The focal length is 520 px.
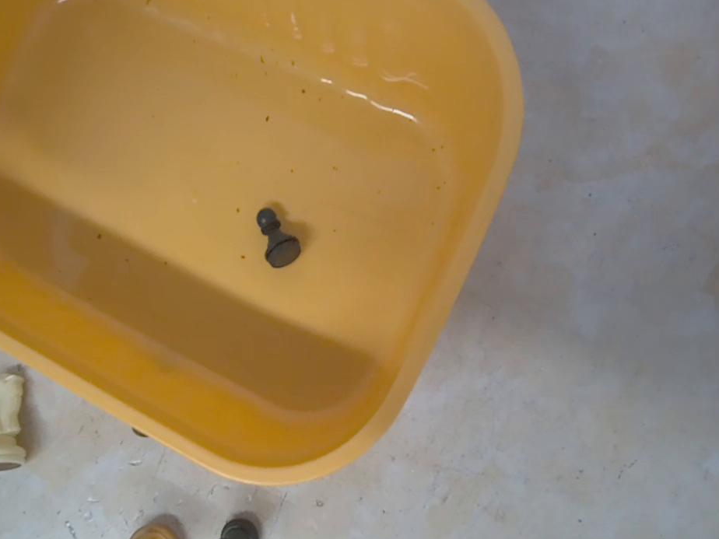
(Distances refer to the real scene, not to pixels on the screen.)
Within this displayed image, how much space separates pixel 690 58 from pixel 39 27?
284mm

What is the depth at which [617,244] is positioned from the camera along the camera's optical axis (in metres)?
0.225

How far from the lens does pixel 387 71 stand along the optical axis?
0.232 metres

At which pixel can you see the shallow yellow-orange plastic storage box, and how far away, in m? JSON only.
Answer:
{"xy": [499, 105], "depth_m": 0.172}

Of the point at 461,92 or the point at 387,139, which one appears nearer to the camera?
the point at 461,92

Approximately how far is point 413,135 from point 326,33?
5.3cm

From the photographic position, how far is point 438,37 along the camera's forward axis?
0.655 feet

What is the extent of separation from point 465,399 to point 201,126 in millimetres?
164

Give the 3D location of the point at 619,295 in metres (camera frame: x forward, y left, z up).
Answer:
(0.221, -0.102, -0.012)

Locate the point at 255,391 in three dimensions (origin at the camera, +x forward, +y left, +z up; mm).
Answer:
(221, 46, -51)

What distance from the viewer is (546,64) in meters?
0.240

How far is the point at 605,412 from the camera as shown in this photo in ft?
0.701

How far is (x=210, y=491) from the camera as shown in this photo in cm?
22.0

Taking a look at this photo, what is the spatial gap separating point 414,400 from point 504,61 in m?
0.120

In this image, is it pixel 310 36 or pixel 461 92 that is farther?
pixel 310 36

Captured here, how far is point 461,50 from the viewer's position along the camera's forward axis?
0.193 m

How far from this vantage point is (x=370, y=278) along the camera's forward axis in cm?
22.7

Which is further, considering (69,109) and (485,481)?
(69,109)
